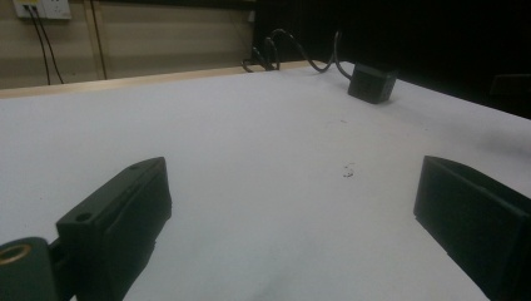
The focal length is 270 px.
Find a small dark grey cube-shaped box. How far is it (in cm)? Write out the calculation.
Pixel: (373, 79)
Opposite edges: (352, 76), (393, 88)
Span in pixels = √((393 - 352)² + (88 - 76)²) = 43 px
True span ≈ 7.1 cm
Depth = focal length × true span / span in pixels = 270 × 7.1 / 43 = 44.6 cm
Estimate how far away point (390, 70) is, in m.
0.43
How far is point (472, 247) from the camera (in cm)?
7.3
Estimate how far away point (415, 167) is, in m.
0.30
